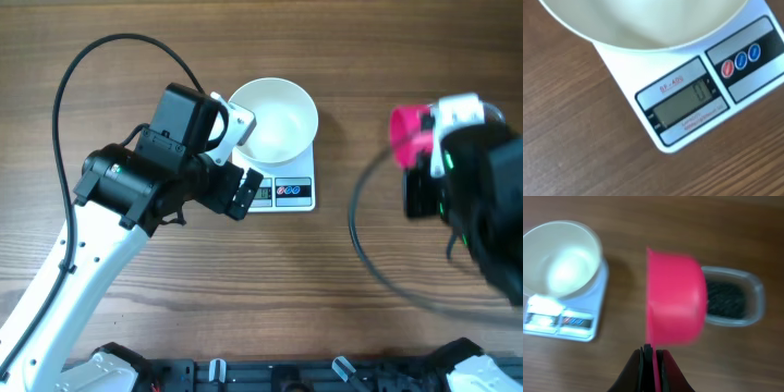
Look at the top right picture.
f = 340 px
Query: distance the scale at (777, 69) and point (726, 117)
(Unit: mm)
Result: About 64 millimeters.
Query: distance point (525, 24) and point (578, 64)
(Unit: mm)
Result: About 62 millimeters.
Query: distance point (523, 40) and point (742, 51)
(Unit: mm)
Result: About 203 millimeters.
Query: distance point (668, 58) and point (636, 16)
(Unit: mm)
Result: About 46 millimeters.
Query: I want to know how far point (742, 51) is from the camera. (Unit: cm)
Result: Somewhere near 30.2 centimeters.
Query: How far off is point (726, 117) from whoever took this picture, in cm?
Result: 30.3 centimeters, roughly.
